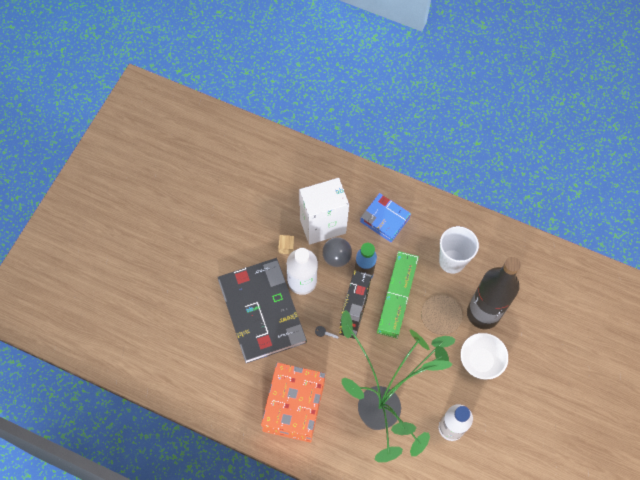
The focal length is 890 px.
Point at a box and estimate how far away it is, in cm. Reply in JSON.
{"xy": [293, 402], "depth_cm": 180.3}
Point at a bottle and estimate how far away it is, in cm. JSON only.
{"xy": [455, 422], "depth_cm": 174.6}
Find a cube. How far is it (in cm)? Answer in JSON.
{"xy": [286, 244], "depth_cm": 198.6}
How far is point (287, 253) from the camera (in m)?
2.008
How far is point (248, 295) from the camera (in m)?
1.949
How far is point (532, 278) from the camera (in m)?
1.997
